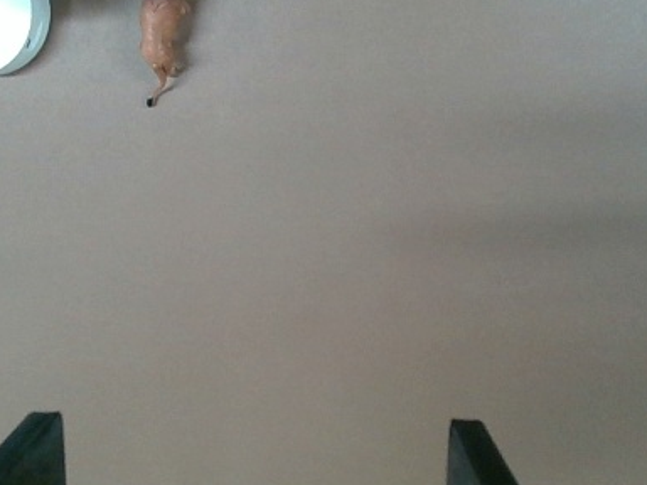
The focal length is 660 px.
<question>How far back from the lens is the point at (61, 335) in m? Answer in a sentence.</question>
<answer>The z-distance from the camera to the point at (61, 335) is 0.640 meters.</answer>
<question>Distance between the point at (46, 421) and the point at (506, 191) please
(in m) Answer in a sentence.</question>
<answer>A string stretched from the point at (46, 421) to the point at (506, 191) would measure 0.506 meters.</answer>
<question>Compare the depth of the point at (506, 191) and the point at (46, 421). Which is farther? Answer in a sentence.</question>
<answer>Of the point at (506, 191) and the point at (46, 421), the more distant from the viewpoint is the point at (506, 191).</answer>
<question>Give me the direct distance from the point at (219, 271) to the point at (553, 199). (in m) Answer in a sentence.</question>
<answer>From the point at (219, 271) to the point at (553, 199) it is 0.312 meters.</answer>
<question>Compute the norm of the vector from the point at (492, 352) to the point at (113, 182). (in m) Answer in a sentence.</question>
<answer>Going straight from the point at (492, 352) to the point at (113, 182) covers 0.391 meters.</answer>
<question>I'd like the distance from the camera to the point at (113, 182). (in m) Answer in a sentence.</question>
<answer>Measured from the camera, the point at (113, 182) is 0.596 meters away.</answer>
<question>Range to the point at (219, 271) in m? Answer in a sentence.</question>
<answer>From where the picture was taken, the point at (219, 271) is about 0.617 meters away.</answer>
